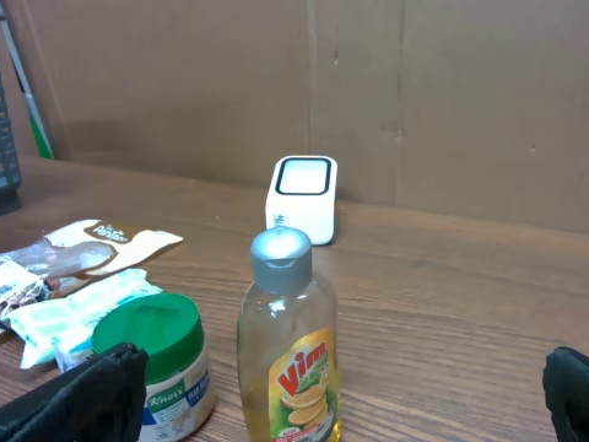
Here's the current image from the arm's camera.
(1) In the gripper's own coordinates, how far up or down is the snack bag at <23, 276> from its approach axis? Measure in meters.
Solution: 0.144 m down
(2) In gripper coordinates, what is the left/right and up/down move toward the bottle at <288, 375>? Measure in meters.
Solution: 0.036 m to the left / 0.093 m down
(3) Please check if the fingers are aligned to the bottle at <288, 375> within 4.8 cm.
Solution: nope
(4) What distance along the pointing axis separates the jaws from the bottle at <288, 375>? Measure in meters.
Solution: about 0.087 m
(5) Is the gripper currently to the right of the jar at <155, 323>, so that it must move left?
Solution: yep
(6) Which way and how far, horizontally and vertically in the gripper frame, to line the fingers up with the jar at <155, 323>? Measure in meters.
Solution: 0.133 m to the left / 0.100 m down
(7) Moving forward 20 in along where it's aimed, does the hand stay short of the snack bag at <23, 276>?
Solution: nope
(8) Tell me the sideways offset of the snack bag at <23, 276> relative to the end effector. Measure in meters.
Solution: 0.332 m to the left
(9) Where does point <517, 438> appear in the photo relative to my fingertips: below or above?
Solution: below
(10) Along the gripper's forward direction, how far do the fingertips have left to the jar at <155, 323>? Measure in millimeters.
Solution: about 137 mm
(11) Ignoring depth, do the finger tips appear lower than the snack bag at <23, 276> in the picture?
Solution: yep
